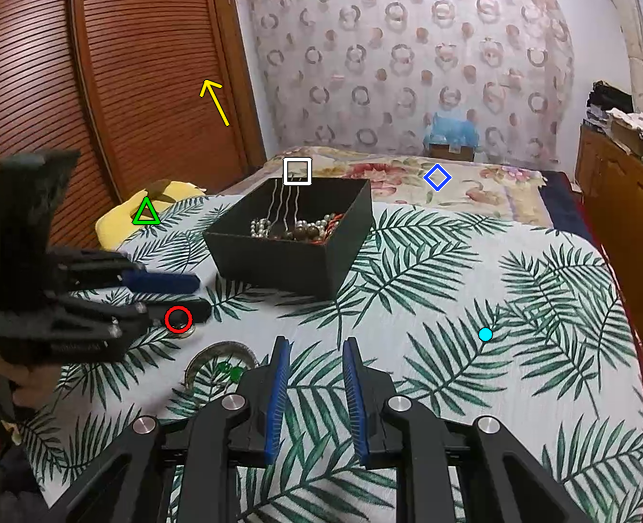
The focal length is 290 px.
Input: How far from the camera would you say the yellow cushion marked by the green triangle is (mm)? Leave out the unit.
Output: 698
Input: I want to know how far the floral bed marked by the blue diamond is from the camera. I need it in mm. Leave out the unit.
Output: 1128
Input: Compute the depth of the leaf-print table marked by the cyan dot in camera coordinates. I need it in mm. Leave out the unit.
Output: 190
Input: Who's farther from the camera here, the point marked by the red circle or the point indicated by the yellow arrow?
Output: point indicated by the yellow arrow
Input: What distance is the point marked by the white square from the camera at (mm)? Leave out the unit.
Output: 1298
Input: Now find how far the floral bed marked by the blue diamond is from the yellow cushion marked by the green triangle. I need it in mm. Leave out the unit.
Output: 1075
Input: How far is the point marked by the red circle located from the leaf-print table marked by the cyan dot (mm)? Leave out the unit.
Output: 212
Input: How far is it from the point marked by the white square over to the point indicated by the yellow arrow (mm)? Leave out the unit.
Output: 616
